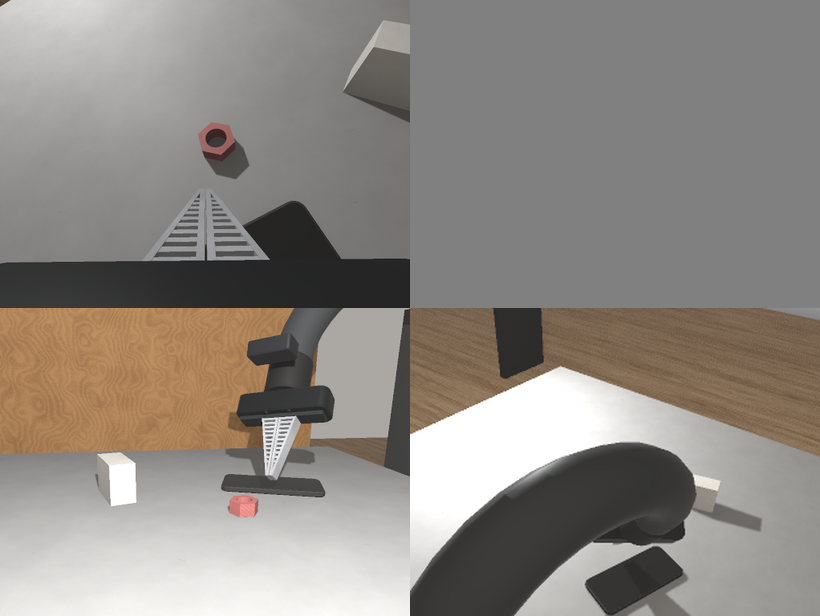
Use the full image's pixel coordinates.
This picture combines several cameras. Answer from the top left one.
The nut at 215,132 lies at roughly 0.206 m from the camera.
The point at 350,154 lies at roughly 0.186 m from the camera.
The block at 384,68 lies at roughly 0.173 m from the camera.
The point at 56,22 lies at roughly 0.349 m from the camera.
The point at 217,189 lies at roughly 0.191 m from the camera.
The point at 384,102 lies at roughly 0.199 m from the camera.
